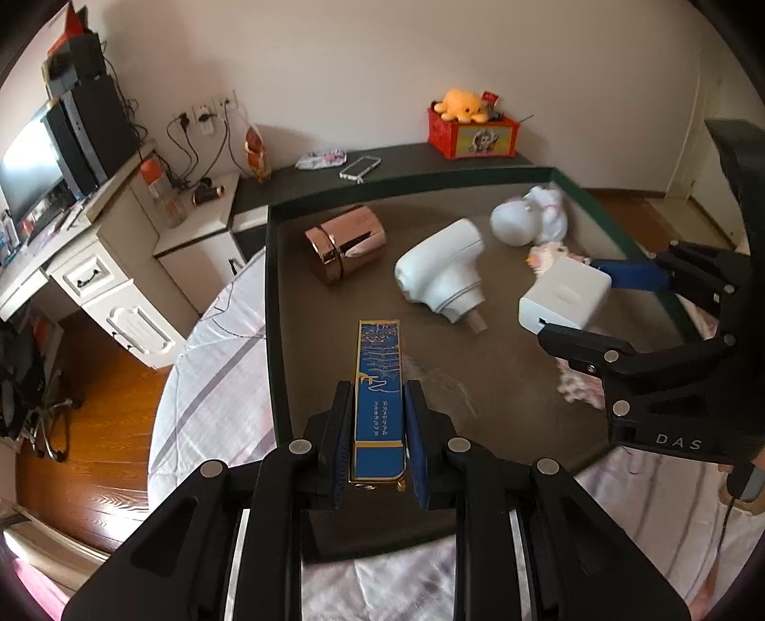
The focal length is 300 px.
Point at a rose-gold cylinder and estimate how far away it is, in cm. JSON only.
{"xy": [349, 240], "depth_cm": 19.7}
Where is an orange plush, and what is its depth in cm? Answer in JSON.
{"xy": [460, 104], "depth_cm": 82.6}
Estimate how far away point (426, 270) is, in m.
0.17
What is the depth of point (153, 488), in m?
0.14
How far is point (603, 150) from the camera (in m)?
1.24
